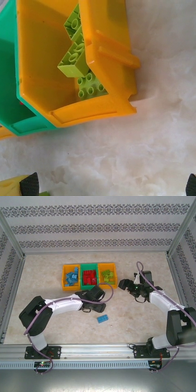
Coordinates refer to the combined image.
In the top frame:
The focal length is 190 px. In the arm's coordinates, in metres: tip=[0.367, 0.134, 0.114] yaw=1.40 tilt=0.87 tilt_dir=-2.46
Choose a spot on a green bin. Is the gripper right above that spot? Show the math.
Green bin: at (0, 89)
Spot straight below the gripper: (184, 158)
Gap right in the image ≈ -0.271 m
Gap up in the image ≈ 0.092 m
Image right, in the arm's axes = (cos(yaw), sin(yaw)) = (cos(1.40), sin(1.40)) = (0.170, 0.985)
Image up, in the arm's axes = (-sin(yaw), cos(yaw)) = (-0.985, 0.170)
Move = gap right × image right + gap up × image up = -0.271 × (0.170, 0.985) + 0.092 × (-0.985, 0.170) = (-0.137, -0.251) m
New position = tip + move = (0.367, 0.134) + (-0.137, -0.251) = (0.230, -0.117) m
Length of the move = √((-0.137)² + (-0.251)²) = 0.286 m
Lined up (within 0.02 m)? 0.286 ≥ 0.02, so no
